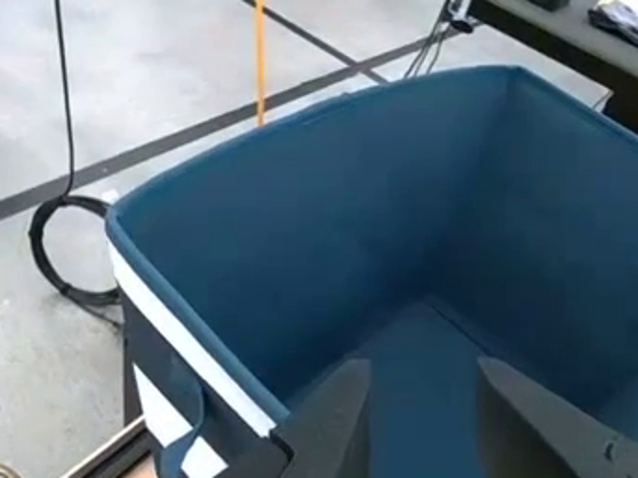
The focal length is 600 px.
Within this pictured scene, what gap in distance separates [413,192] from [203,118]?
214.3cm

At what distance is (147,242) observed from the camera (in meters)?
0.293

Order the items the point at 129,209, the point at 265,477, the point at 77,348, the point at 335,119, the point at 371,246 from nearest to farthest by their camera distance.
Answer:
the point at 265,477 → the point at 129,209 → the point at 335,119 → the point at 371,246 → the point at 77,348

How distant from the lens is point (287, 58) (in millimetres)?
2992

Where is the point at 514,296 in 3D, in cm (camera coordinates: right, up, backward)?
(18.7, -5.5, -56.2)

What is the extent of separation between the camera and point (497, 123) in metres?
0.520

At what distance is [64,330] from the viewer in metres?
1.642

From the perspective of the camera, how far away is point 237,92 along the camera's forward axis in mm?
2736

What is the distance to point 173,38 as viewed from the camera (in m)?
2.971

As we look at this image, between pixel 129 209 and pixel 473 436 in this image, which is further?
pixel 473 436

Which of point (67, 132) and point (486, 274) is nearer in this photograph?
point (486, 274)

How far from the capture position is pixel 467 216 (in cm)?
56.9

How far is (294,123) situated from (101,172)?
6.363 ft

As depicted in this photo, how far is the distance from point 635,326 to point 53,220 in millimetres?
1780

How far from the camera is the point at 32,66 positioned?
8.374 feet

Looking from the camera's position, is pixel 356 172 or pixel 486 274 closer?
pixel 356 172

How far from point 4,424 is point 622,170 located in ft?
4.724

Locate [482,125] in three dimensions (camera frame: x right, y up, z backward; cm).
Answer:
(14.2, 9.7, -51.6)

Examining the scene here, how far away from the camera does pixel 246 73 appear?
2865 millimetres

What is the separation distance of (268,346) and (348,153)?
0.154 metres

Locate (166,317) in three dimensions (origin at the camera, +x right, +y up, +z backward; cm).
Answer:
(-6.2, -3.2, -25.1)

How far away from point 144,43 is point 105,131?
0.724 metres

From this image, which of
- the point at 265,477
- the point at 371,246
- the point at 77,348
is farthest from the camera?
the point at 77,348
